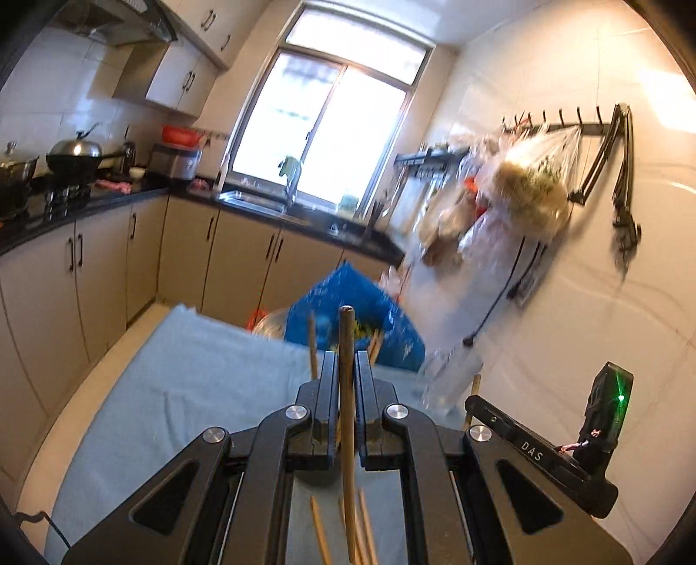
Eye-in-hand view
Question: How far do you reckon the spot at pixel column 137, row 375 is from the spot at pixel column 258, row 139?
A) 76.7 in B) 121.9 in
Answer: A

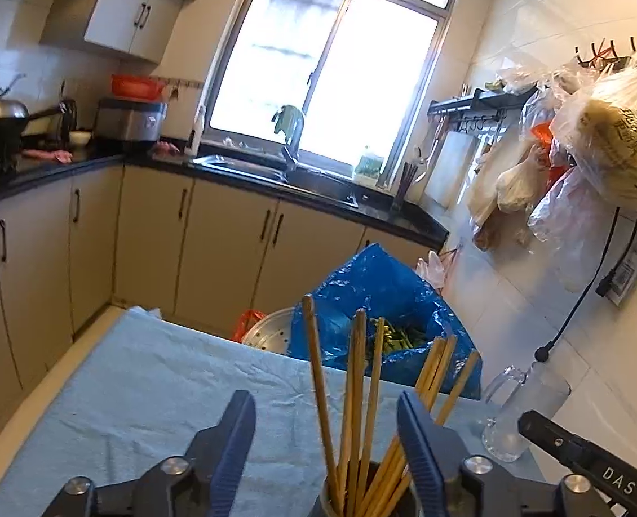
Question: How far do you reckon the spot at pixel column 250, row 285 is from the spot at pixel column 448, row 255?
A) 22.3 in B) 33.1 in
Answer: B

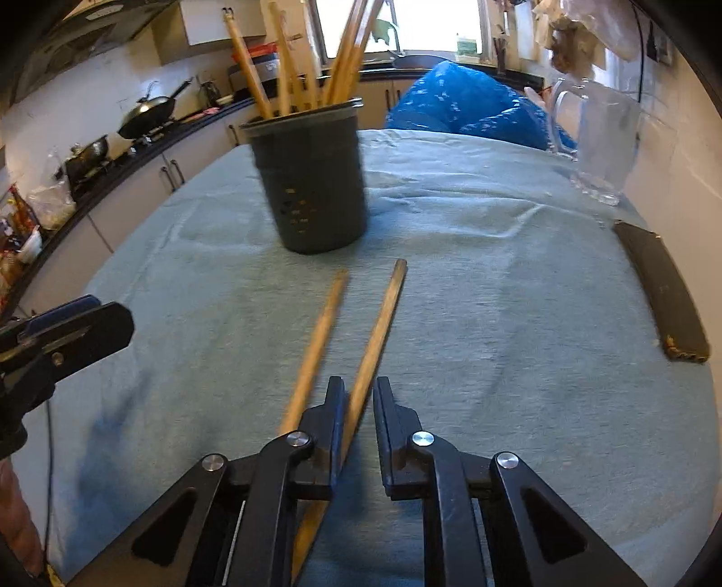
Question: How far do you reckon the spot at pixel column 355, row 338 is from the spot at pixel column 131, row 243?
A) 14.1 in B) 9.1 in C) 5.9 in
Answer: A

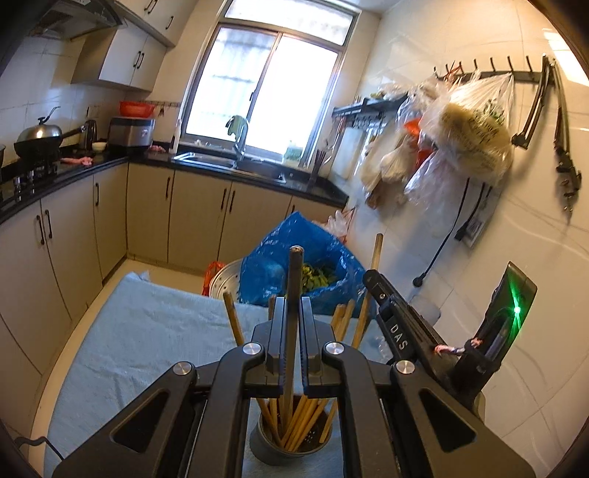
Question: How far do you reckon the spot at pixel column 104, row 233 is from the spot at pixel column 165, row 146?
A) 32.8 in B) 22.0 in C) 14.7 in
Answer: A

